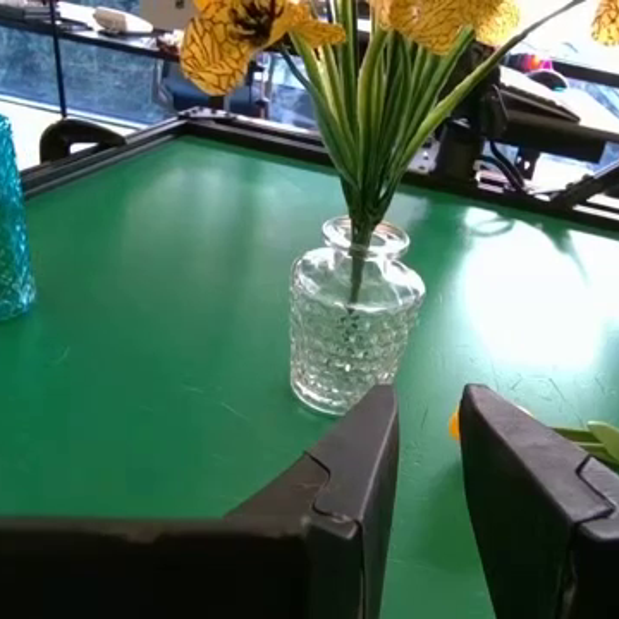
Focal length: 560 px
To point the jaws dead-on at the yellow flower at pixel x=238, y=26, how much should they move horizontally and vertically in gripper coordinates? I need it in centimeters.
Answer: Left 4.4 centimeters / up 7.5 centimeters
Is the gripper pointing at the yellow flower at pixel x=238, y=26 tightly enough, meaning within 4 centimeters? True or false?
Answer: False
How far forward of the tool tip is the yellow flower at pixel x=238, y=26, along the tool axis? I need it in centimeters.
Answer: 5.2 centimeters
